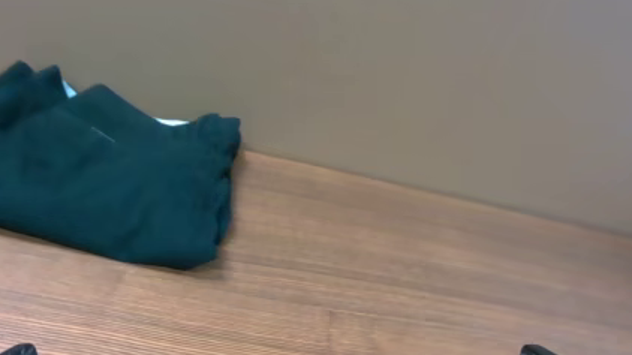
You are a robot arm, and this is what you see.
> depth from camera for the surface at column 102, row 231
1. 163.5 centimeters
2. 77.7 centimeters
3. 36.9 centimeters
3
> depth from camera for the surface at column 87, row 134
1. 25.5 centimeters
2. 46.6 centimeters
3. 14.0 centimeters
2
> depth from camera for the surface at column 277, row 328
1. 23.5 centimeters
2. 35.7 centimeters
2
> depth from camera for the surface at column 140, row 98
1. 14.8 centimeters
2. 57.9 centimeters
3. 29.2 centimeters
2
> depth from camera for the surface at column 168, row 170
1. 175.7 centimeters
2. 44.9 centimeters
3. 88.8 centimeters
2
